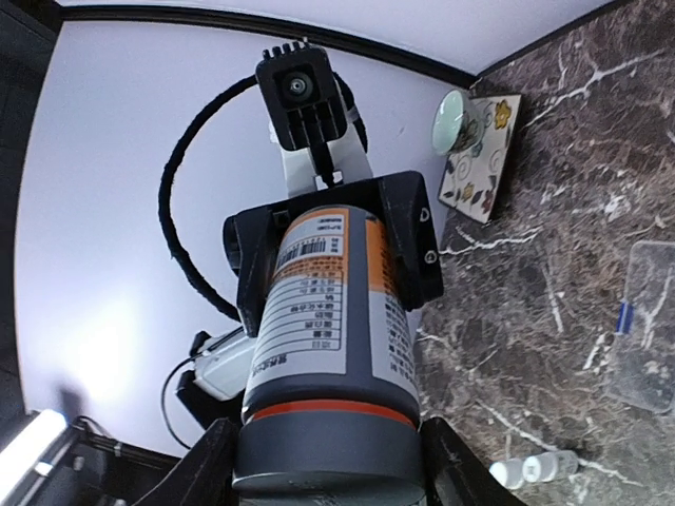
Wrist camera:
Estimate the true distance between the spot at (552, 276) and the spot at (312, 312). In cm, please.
36.6 cm.
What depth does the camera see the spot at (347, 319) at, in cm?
9.8 cm.
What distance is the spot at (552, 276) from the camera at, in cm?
35.8 cm.
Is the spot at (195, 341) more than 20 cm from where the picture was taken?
Yes.
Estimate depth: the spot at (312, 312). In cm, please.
10.1 cm.
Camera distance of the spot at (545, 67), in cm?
40.0 cm.
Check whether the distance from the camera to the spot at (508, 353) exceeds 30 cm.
Yes.
